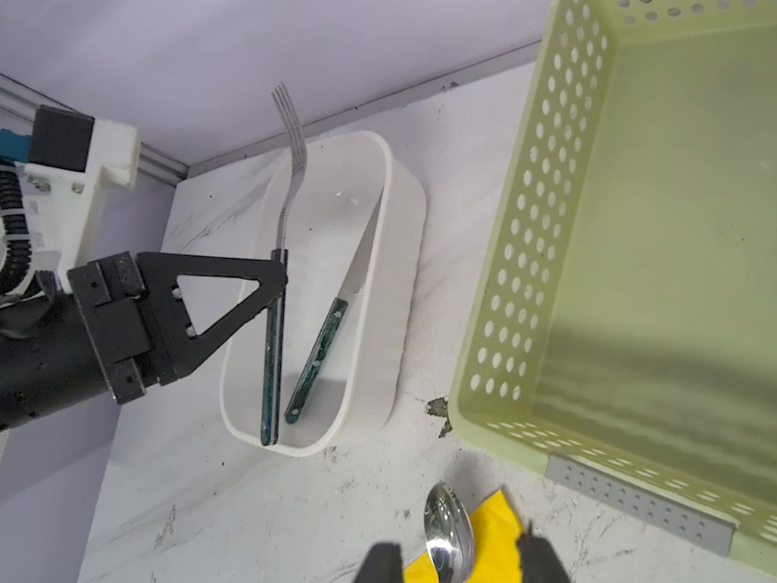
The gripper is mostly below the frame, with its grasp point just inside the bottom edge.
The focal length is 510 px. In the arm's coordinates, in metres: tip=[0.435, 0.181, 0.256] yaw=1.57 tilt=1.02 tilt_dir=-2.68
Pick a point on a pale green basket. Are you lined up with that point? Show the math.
Pale green basket: pixel (742, 331)
Spot straight below the gripper: (663, 530)
Gap right in the picture ~ 0.037 m
Gap up in the picture ~ 0.092 m
Picture right, in the arm's axes = (cos(yaw), sin(yaw)) = (cos(1.57), sin(1.57)) = (0.001, 1.000)
Picture up, in the arm's axes = (-sin(yaw), cos(yaw)) = (-1.000, 0.001)
Move = gap right * picture right + gap up * picture up = 0.037 * (0.001, 1.000) + 0.092 * (-1.000, 0.001) = (-0.092, 0.037) m
New position = tip + move = (0.435, 0.181) + (-0.092, 0.037) = (0.343, 0.218) m
Distance to move = sqrt((-0.092)**2 + 0.037**2) = 0.099 m
Lined up (within 0.02 m)? 0.099 >= 0.02, so no
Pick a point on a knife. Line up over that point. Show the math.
Knife: pixel (307, 385)
Spot straight below the gripper: (663, 530)
Gap right in the picture ~ -0.309 m
Gap up in the picture ~ 0.103 m
Picture right, in the arm's axes = (cos(yaw), sin(yaw)) = (cos(1.57), sin(1.57)) = (0.001, 1.000)
Picture up, in the arm's axes = (-sin(yaw), cos(yaw)) = (-1.000, 0.001)
Move = gap right * picture right + gap up * picture up = -0.309 * (0.001, 1.000) + 0.103 * (-1.000, 0.001) = (-0.103, -0.309) m
New position = tip + move = (0.435, 0.181) + (-0.103, -0.309) = (0.332, -0.128) m
Distance to move = sqrt((-0.103)**2 + (-0.309)**2) = 0.326 m
Lined up before moving (within 0.02 m)? 0.326 >= 0.02, so no
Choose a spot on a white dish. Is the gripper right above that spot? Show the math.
White dish: pixel (353, 173)
Spot straight below the gripper: (663, 530)
Gap right in the picture ~ -0.249 m
Gap up in the picture ~ 0.279 m
Picture right, in the arm's axes = (cos(yaw), sin(yaw)) = (cos(1.57), sin(1.57)) = (0.001, 1.000)
Picture up, in the arm's axes = (-sin(yaw), cos(yaw)) = (-1.000, 0.001)
Move = gap right * picture right + gap up * picture up = -0.249 * (0.001, 1.000) + 0.279 * (-1.000, 0.001) = (-0.279, -0.249) m
New position = tip + move = (0.435, 0.181) + (-0.279, -0.249) = (0.156, -0.068) m
Distance to move = sqrt((-0.279)**2 + (-0.249)**2) = 0.374 m
Lined up (within 0.02 m)? 0.374 >= 0.02, so no
